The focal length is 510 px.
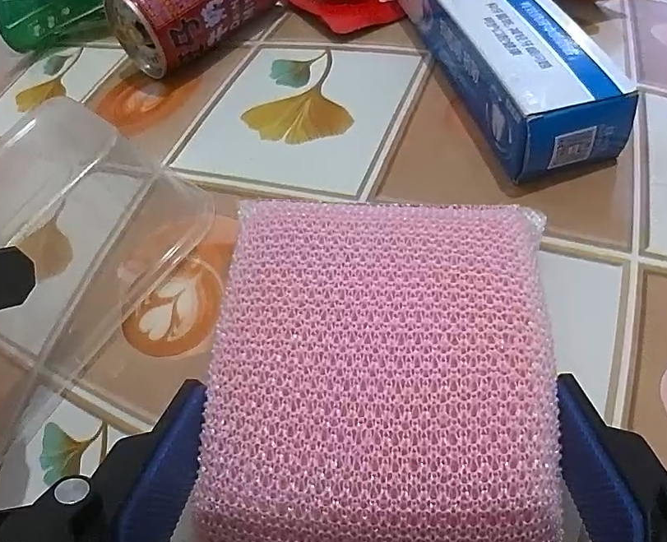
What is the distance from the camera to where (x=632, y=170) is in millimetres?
160

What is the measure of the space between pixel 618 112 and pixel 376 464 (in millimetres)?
133

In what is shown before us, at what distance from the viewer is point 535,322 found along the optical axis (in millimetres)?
105

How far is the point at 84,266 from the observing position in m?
0.19

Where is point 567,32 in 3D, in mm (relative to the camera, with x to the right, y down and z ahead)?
(85, -89, 158)

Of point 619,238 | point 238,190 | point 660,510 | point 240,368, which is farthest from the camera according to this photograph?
point 238,190

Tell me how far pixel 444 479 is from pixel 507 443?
0.047 ft

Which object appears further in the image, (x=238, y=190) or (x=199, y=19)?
(x=199, y=19)

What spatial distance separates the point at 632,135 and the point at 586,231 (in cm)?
5.6

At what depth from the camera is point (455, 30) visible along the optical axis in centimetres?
17.6

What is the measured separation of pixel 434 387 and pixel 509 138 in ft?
0.32

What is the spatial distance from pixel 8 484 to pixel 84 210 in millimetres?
123

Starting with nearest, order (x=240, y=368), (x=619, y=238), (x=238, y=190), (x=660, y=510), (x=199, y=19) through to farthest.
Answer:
1. (x=660, y=510)
2. (x=240, y=368)
3. (x=619, y=238)
4. (x=238, y=190)
5. (x=199, y=19)

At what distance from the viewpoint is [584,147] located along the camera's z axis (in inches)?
6.01

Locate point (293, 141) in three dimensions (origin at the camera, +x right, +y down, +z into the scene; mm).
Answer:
(-17, -53, 203)

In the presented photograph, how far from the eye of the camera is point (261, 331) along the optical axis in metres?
0.12

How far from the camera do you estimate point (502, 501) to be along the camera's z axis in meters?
0.09

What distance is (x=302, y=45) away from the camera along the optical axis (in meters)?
0.24

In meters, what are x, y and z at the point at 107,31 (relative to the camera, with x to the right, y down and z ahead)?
(-0.166, -0.168, 0.308)

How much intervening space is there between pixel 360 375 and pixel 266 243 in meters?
0.04

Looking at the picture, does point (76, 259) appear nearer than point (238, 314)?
No

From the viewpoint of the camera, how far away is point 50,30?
11.29 inches

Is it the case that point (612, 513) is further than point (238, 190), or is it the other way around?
point (238, 190)
